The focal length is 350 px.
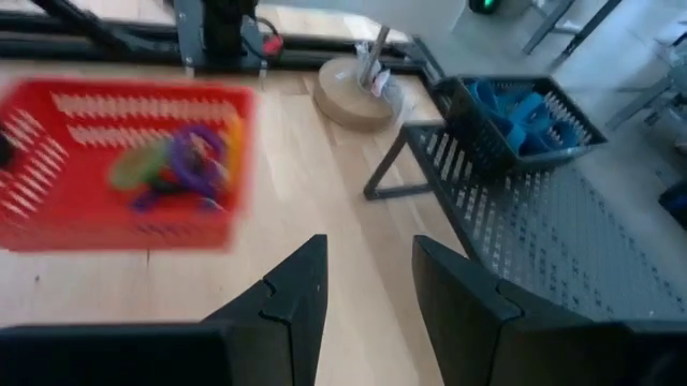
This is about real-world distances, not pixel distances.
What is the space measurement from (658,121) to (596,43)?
125.3cm

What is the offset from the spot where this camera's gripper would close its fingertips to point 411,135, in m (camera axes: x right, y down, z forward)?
(0.061, -0.077, 0.253)

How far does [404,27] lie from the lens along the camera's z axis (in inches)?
16.31

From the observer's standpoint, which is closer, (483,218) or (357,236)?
(483,218)

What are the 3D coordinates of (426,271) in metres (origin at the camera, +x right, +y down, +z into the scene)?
(0.022, 0.021, 0.092)

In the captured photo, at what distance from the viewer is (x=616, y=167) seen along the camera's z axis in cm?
258.2

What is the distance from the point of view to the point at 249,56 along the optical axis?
1.733 feet

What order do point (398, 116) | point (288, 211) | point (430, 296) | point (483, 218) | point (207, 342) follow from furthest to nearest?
1. point (398, 116)
2. point (288, 211)
3. point (483, 218)
4. point (430, 296)
5. point (207, 342)

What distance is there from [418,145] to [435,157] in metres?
0.021

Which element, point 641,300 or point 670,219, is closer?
point 641,300

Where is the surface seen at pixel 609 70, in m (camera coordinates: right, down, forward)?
(2.774, -1.264, 3.583)

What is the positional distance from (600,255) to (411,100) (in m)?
0.364

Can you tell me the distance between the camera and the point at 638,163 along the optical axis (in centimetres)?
271.6

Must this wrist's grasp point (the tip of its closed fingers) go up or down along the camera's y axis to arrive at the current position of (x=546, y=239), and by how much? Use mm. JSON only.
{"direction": "down", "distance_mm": 28}

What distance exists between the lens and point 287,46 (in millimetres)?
594

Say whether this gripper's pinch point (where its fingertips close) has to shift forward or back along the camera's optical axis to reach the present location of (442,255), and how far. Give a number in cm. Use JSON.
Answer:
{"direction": "back", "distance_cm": 2.1}

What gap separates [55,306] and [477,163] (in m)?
0.414

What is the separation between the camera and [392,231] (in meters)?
0.455

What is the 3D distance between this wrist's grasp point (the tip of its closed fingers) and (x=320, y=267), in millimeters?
30

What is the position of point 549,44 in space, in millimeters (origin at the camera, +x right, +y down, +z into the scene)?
(2093, -1492, 3493)

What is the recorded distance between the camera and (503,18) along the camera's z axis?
3488mm

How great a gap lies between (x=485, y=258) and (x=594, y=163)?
2.836 metres

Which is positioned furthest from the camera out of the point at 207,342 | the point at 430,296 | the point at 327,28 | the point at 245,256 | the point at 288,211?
the point at 327,28

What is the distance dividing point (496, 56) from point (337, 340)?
3233 millimetres

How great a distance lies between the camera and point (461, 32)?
3023mm

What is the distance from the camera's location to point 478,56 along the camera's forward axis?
2871mm

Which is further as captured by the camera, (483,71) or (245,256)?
(483,71)
